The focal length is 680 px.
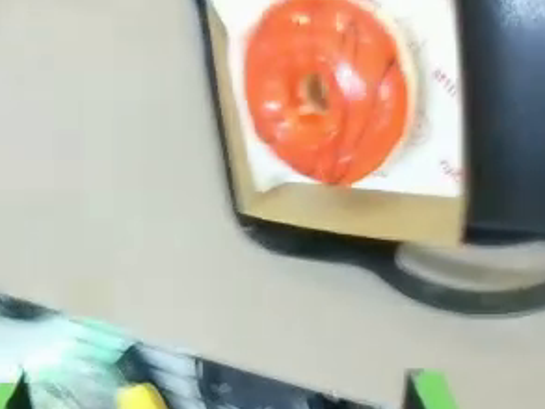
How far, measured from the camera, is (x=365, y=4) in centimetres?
28.9

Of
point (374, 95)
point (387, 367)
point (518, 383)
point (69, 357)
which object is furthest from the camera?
point (69, 357)

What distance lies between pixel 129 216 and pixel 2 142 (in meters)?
0.18

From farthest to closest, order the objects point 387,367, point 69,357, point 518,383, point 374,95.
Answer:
1. point 69,357
2. point 387,367
3. point 518,383
4. point 374,95

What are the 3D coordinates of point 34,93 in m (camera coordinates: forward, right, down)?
(0.526, -0.195, -0.092)

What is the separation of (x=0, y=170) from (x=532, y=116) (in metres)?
0.49

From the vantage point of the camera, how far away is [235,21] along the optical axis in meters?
0.33

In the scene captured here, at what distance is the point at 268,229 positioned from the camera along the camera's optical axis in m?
0.37

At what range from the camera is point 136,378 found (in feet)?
2.69

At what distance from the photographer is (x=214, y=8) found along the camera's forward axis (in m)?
0.33

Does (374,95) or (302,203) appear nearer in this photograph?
(374,95)

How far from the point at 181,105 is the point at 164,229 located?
99mm

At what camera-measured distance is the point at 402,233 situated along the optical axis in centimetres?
31.4

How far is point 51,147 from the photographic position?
53.7 centimetres

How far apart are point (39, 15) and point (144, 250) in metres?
0.20

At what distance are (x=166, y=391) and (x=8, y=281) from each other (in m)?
0.25

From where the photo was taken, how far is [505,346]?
0.33 metres

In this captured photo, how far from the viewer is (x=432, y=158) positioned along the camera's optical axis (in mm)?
303

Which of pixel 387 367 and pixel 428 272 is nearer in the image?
pixel 428 272

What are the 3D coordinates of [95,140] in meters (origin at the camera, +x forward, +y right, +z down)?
(0.493, -0.132, -0.048)

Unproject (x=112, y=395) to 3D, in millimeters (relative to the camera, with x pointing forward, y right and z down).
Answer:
(872, -214, 259)

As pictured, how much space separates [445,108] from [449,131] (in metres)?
0.01
